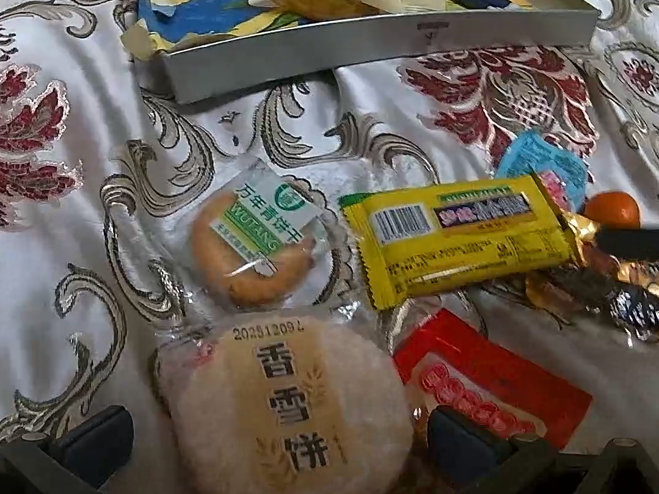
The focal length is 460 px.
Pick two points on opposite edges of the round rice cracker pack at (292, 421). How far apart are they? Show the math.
Actual size ≈ 6.9 cm
Opposite edges: (196, 367), (395, 479)
Apparent size = √((395 - 196)² + (479 - 367)²) = 228 px
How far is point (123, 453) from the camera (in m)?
0.13
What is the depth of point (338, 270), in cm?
18.5
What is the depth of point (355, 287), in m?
0.18
